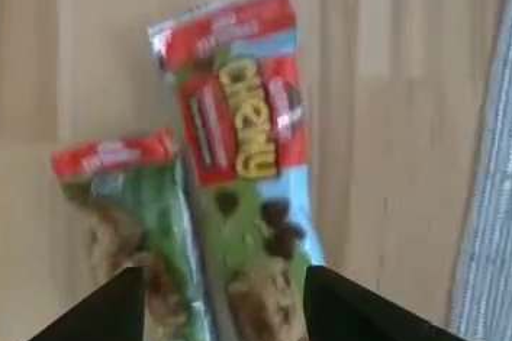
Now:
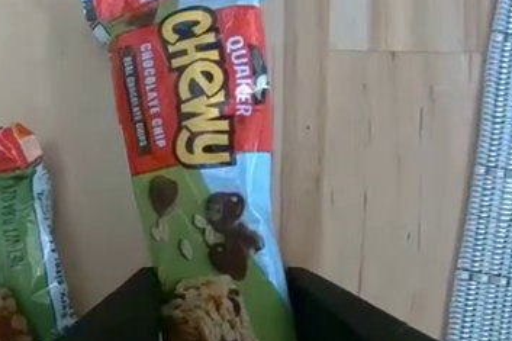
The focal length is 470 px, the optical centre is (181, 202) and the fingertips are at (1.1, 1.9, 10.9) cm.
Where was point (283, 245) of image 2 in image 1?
[320, 233]
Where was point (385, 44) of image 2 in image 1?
[404, 73]
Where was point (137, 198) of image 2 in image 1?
[206, 204]
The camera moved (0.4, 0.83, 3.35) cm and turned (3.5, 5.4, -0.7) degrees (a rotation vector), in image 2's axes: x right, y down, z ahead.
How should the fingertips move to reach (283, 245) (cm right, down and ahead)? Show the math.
In image 1: (320, 233)
Lens distortion: small
With the camera's turn undone = (320, 233) rotated by (-3.5, -5.4, 0.7) degrees = (273, 262)
Shift in y = 262 - 245 = 17 px
Pixels from centre = 262 - 202 = 60 px
Depth = (focal length × move down - pixels from centre × move ahead) / shift = (470 × 0.83 - 60 × 3.35) / 17 = (390.1 - 201) / 17 = 189.1 / 17 = 11.1 cm
Right of the camera = (x - centre x) × depth / focal length = (283 - 181) × 11.1 / 470 = 2.4 cm
Down from the camera = (y - centre y) × depth / focal length = (245 - 202) × 11.1 / 470 = 1.0 cm
Offset = (right, down, depth) - fingertips = (2.4, 1.0, 11.1) - (1.1, 1.9, 10.9) = (1.3, -0.9, 0.2) cm
If I closed now, would that point be between the fingertips? yes
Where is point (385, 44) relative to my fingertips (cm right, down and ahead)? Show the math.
In image 1: (404, 73)
Lens distortion: small
With the camera's turn undone = (404, 73) rotated by (-3.5, -5.4, 0.7) degrees = (350, 110)
Shift in y = 110 - 44 = 66 px
Pixels from centre = 110 - 202 = -92 px
Depth = (focal length × move down - pixels from centre × move ahead) / shift = (470 × 0.83 - (-92) × 3.35) / 66 = (390.1 - (-308.2)) / 66 = 698.3 / 66 = 10.6 cm
Right of the camera = (x - centre x) × depth / focal length = (385 - 181) × 10.6 / 470 = 4.6 cm
Down from the camera = (y - centre y) × depth / focal length = (44 - 202) × 10.6 / 470 = -3.6 cm
Offset = (right, down, depth) - fingertips = (4.6, -3.6, 10.6) - (1.1, 1.9, 10.9) = (3.5, -5.5, -0.3) cm
If I closed now, would that point be between the fingertips? no
